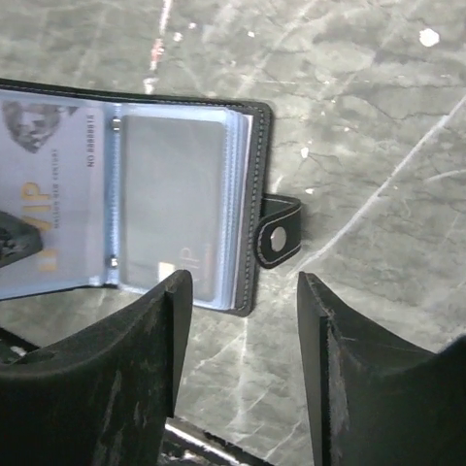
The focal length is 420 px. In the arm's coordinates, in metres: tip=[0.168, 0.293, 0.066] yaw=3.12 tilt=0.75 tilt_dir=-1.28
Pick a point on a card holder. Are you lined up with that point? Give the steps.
Card holder: at (124, 170)
Spot straight below the gripper: (278, 253)
Offset right in the image ≈ -0.078 m
Offset up in the image ≈ 0.038 m
Image right, in the arm's axes = (cos(yaw), sin(yaw)) = (cos(3.12), sin(3.12)) = (-1.000, 0.022)
Image up, in the arm's axes = (-sin(yaw), cos(yaw)) = (-0.022, -1.000)
Move = offset right · image right + offset up · image up = -0.078 · (-1.000, 0.022) + 0.038 · (-0.022, -1.000) = (0.077, -0.040) m
New position = tip + move = (0.168, 0.293) + (0.077, -0.040) = (0.245, 0.253) m
Length of the move = √(0.077² + (-0.040)²) = 0.087 m
Lined up (within 0.02 m)? 0.087 ≥ 0.02, so no
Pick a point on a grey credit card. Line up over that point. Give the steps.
Grey credit card: at (174, 149)
Spot straight below the gripper: (278, 253)
Offset right in the image ≈ -0.049 m
Offset up in the image ≈ 0.048 m
Image right, in the arm's axes = (cos(yaw), sin(yaw)) = (cos(3.12), sin(3.12)) = (-1.000, 0.022)
Image up, in the arm's axes = (-sin(yaw), cos(yaw)) = (-0.022, -1.000)
Move = offset right · image right + offset up · image up = -0.049 · (-1.000, 0.022) + 0.048 · (-0.022, -1.000) = (0.048, -0.049) m
New position = tip + move = (0.168, 0.293) + (0.048, -0.049) = (0.216, 0.244) m
Length of the move = √(0.048² + (-0.049)²) = 0.069 m
Already lined up (within 0.02 m)? 0.069 ≥ 0.02, so no
